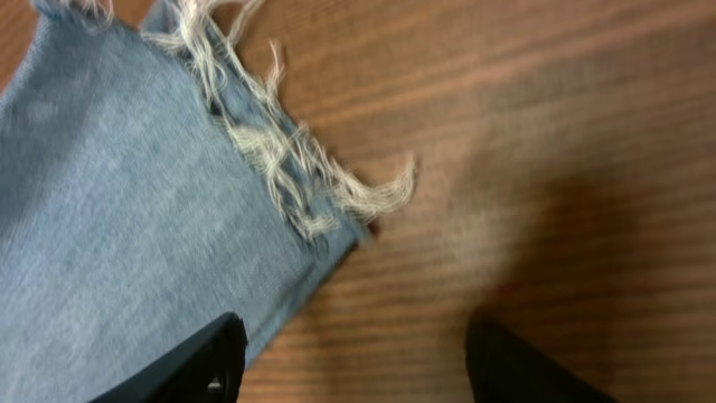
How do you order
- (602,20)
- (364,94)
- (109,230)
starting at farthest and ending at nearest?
(109,230) > (364,94) > (602,20)

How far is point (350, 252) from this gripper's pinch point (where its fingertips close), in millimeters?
28

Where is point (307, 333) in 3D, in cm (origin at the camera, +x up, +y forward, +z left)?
(-4.5, 12.3, 1.6)

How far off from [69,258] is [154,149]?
78mm

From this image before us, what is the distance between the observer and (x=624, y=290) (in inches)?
3.46

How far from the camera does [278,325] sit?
0.419 feet

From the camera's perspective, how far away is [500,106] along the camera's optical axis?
99mm

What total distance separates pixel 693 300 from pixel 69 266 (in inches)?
9.27

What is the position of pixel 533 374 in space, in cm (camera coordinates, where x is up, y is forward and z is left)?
(-3.0, 6.2, -3.1)

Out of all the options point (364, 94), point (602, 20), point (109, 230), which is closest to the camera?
point (602, 20)

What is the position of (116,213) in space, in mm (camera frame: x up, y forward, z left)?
(-6, 161, 107)

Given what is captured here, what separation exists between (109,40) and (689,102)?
0.654ft

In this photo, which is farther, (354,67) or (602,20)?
(354,67)

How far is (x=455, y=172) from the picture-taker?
0.340ft

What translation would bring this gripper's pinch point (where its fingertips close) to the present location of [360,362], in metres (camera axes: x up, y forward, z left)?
(-0.017, 0.021, -0.002)

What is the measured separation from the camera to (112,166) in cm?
16.1

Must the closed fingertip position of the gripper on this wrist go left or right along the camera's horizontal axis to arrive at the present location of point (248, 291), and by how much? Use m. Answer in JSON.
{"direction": "left", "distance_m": 0.038}

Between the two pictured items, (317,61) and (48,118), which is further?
(48,118)

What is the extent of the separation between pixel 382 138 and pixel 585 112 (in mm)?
54

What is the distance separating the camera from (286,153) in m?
0.126

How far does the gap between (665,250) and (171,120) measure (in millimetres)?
166

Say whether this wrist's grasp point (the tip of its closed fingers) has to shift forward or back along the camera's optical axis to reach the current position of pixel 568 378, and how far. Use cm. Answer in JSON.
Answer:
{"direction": "back", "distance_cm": 3.5}

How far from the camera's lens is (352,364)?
0.116m

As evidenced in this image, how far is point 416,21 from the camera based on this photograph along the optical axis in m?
0.108

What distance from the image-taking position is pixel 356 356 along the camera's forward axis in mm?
116

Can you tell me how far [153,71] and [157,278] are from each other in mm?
86
